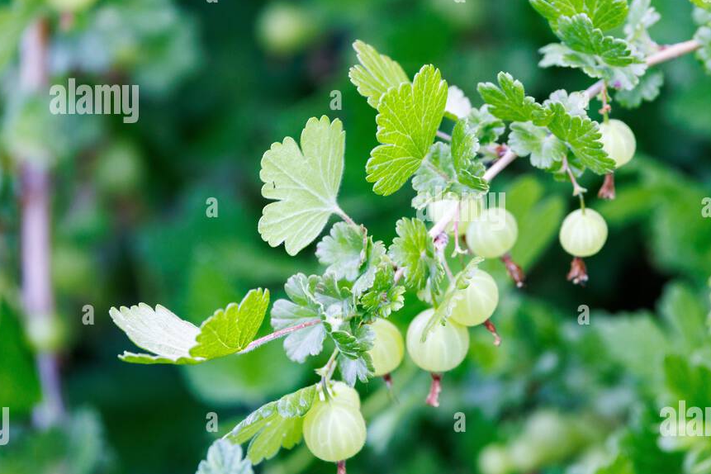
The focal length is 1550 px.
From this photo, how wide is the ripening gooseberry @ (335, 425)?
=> approximately 1.3 centimeters
